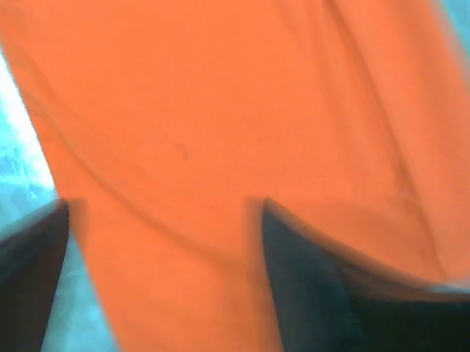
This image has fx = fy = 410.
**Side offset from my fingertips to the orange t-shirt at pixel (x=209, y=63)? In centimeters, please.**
For the orange t-shirt at pixel (x=209, y=63): 2.9 cm right.

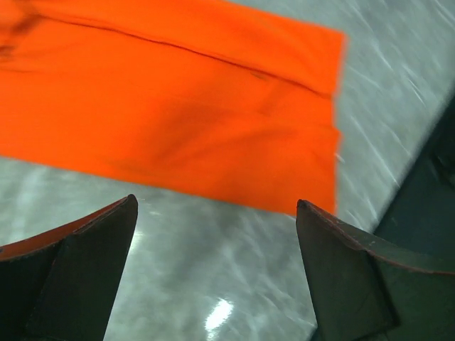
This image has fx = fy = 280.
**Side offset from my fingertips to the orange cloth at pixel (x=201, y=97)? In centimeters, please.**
For the orange cloth at pixel (x=201, y=97): 2.4 cm left.

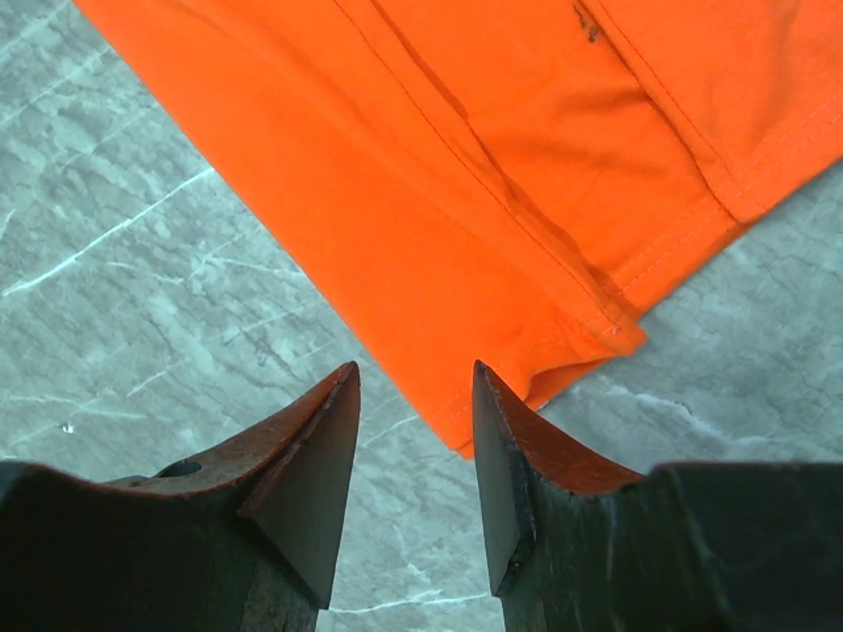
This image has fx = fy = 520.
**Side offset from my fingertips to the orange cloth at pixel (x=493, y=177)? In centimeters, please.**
For the orange cloth at pixel (x=493, y=177): 2.8 cm right.

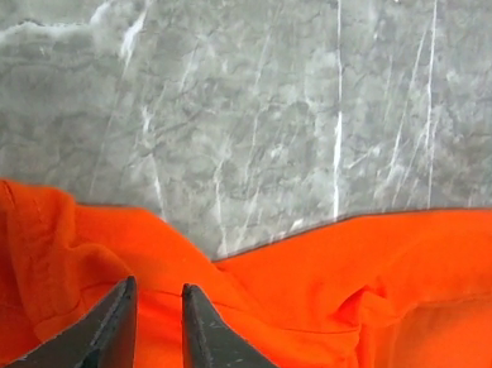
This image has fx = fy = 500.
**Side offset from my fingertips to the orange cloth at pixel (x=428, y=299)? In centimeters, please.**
For the orange cloth at pixel (x=428, y=299): 18.7 cm right.

